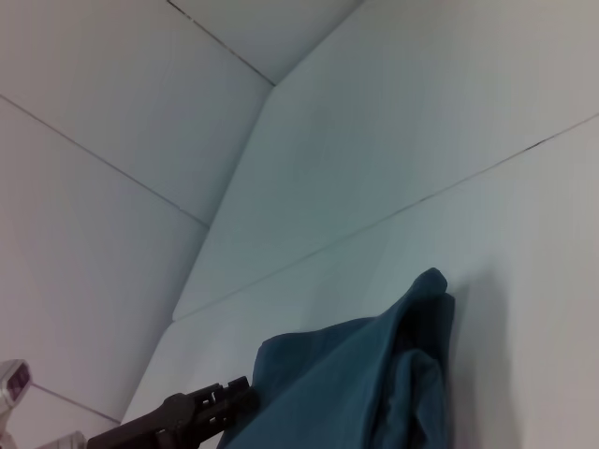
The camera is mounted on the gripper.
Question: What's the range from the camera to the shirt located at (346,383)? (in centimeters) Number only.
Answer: 37.8

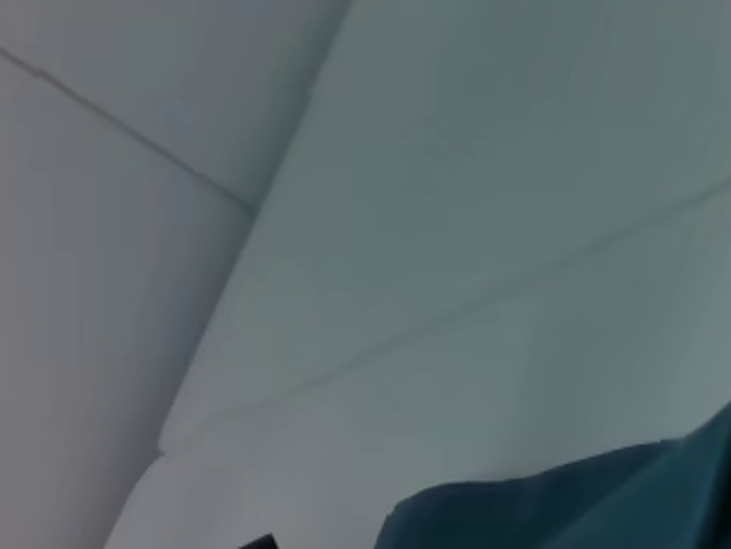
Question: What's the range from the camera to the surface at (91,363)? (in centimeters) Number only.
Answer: 103.9

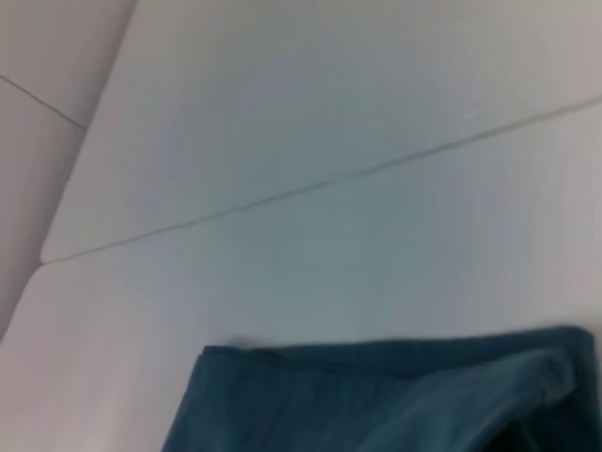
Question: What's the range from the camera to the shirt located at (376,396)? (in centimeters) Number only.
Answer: 29.4

